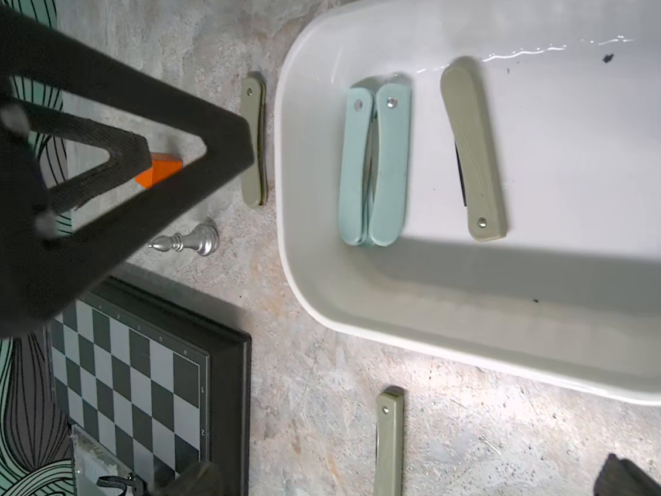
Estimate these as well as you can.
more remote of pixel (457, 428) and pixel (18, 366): pixel (18, 366)
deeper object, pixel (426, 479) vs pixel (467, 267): pixel (426, 479)
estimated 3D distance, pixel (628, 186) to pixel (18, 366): 782 millimeters
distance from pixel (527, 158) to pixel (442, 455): 194 millimeters
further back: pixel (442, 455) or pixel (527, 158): pixel (442, 455)
